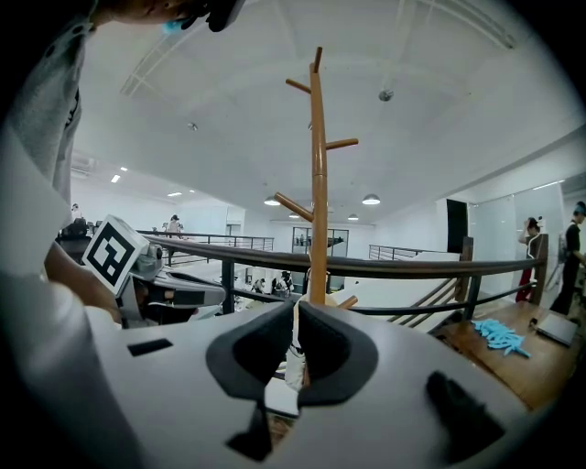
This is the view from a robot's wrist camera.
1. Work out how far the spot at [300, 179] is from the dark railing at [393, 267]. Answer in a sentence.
A straight line from the spot at [300, 179] to the dark railing at [393, 267] would be 4.60 meters long.
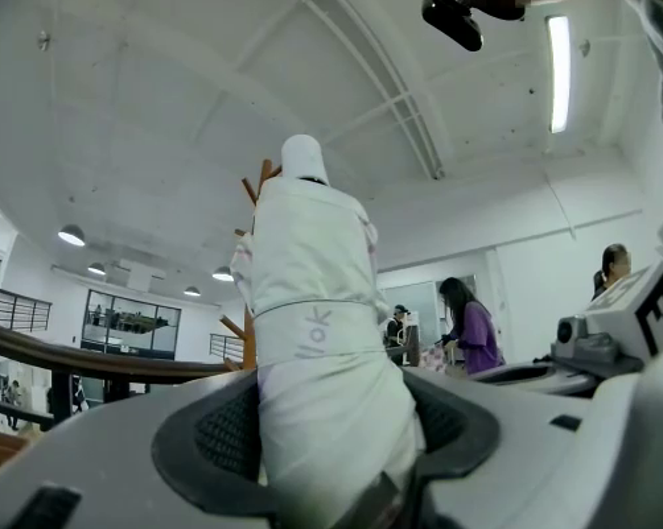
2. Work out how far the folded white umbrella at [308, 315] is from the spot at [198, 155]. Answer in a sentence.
A straight line from the folded white umbrella at [308, 315] to the spot at [198, 155] would be 3.54 meters long.
